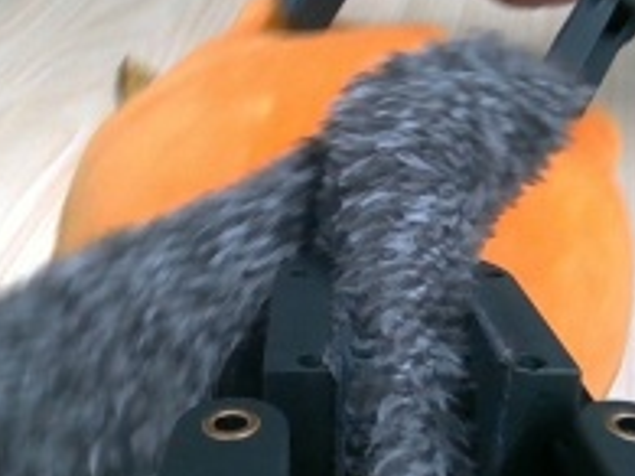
Tell me: the spot at pixel (11, 428) or the spot at pixel (70, 53), which is nearer the camera?
A. the spot at pixel (11, 428)
B. the spot at pixel (70, 53)
-> A
Tell me: the spot at pixel (122, 171) or the spot at pixel (17, 109), which is nearer the camera?
A. the spot at pixel (17, 109)
B. the spot at pixel (122, 171)
-> B
Tell me: the spot at pixel (480, 125) or the spot at pixel (441, 337), which is nearer the camera?
A. the spot at pixel (441, 337)
B. the spot at pixel (480, 125)
-> A
what is distance of the spot at pixel (324, 141) to the camera
A. 112 millimeters
B. 59 millimeters
C. 210 millimeters
D. 32 millimeters
-> A
